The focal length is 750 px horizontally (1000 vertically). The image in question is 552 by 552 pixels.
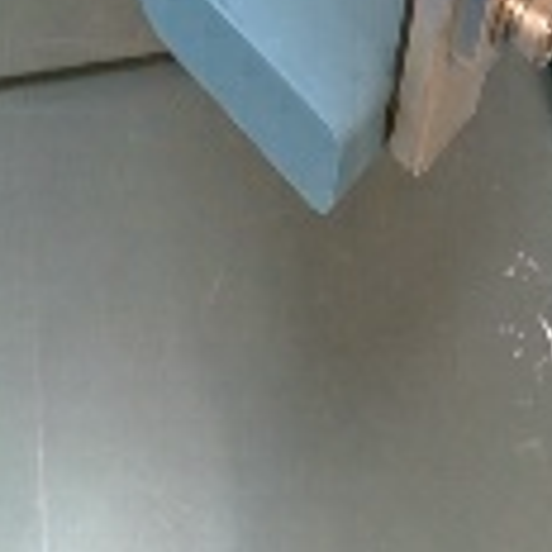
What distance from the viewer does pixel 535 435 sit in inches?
11.84

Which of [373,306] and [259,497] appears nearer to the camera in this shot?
[259,497]

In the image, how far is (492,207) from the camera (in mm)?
333

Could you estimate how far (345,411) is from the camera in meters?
0.30

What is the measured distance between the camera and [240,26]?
0.431 ft

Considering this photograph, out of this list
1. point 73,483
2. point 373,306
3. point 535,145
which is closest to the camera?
point 73,483

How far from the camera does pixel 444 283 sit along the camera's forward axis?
0.32 metres

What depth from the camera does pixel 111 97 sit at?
1.123ft

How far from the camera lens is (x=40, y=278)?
312 millimetres

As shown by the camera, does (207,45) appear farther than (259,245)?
No

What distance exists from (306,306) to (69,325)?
0.10m

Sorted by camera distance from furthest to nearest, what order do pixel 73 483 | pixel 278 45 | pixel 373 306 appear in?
1. pixel 373 306
2. pixel 73 483
3. pixel 278 45

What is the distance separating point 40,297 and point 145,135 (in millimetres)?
72

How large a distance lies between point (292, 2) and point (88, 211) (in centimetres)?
20.8

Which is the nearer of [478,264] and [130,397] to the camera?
[130,397]

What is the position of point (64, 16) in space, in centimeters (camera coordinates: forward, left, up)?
(33.0, 9.6, 8.9)

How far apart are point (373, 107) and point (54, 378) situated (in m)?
0.21

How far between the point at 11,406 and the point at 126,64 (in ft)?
0.42

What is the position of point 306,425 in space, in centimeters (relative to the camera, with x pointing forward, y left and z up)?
(29.8, -1.2, -4.3)

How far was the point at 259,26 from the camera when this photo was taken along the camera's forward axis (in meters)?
0.13

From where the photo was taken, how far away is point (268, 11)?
0.13 meters

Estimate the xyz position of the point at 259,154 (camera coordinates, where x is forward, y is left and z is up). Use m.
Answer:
(0.336, 0.008, 0.042)
